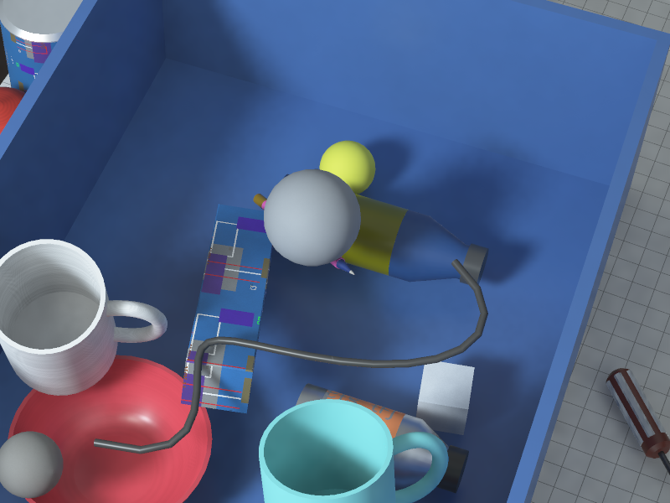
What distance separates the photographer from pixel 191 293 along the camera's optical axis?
126.5cm

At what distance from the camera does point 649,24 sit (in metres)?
1.449

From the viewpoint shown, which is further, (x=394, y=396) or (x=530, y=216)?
(x=530, y=216)

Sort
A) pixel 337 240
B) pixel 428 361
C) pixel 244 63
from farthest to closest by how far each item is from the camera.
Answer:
pixel 244 63
pixel 337 240
pixel 428 361

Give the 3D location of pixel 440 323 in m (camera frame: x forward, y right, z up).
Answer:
(1.257, 0.077, -0.053)

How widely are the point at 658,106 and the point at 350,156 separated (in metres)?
0.276

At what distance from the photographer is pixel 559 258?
51.02 inches

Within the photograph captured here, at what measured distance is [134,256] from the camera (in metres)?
1.283

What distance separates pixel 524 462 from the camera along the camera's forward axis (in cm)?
99.9

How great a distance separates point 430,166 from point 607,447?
0.275 m

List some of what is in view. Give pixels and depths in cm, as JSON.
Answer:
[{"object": "ball", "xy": [30, 464], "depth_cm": 108.2}, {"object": "bowl", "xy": [126, 417], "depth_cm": 119.1}]

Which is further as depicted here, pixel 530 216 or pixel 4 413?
pixel 530 216

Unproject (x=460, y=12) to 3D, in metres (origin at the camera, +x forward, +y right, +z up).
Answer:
(1.249, 0.091, 0.174)

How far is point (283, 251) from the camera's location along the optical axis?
116.3cm

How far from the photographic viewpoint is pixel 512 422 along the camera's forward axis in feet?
3.966

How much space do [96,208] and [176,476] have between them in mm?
248

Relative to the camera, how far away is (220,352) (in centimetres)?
111.1

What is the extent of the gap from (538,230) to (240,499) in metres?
0.323
